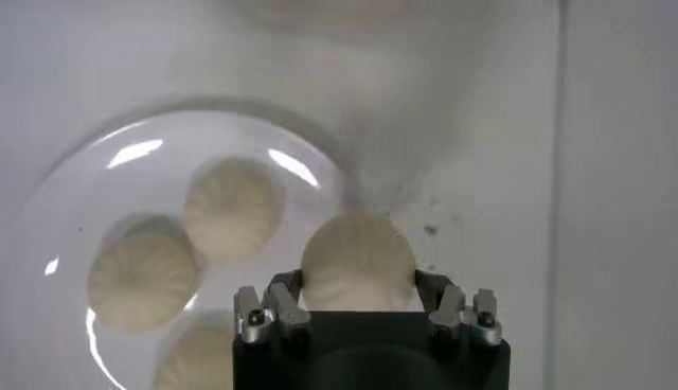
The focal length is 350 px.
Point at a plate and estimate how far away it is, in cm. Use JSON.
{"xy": [125, 178], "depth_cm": 33.6}
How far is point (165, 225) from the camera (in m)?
0.350
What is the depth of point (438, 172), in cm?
43.4
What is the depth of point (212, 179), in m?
0.357
